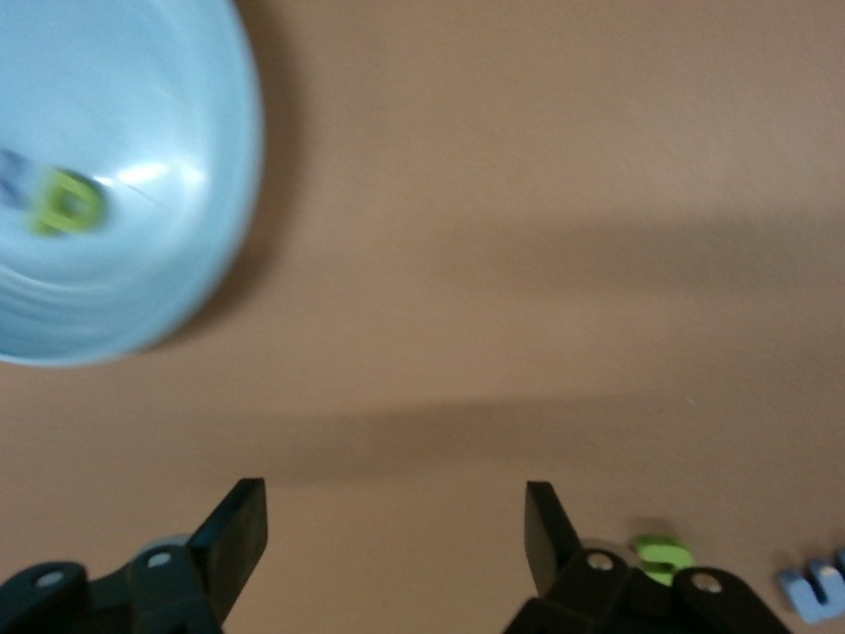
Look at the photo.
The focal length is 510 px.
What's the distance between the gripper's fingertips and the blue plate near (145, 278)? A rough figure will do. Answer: Close to 6 inches.
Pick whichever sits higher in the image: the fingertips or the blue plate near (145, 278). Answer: The blue plate near (145, 278) is higher in the image.
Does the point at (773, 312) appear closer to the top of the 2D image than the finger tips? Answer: Yes.
